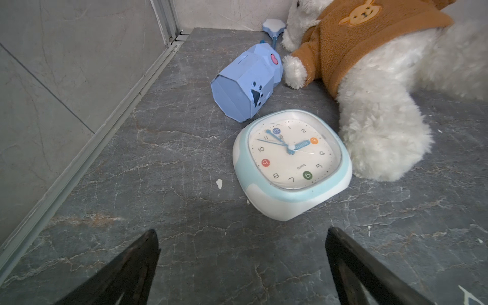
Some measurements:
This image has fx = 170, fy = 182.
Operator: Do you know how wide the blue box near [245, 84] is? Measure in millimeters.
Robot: 56 millimeters
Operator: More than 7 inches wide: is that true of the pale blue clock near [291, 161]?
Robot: no
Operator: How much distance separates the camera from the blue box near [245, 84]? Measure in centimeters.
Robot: The depth is 17.9 centimeters.
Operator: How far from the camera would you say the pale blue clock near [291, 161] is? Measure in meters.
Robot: I'd say 0.153 meters.
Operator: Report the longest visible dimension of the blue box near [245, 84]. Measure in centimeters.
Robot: I'd say 9.8 centimeters.
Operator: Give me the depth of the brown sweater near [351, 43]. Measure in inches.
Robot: Depth: 7.5 inches.
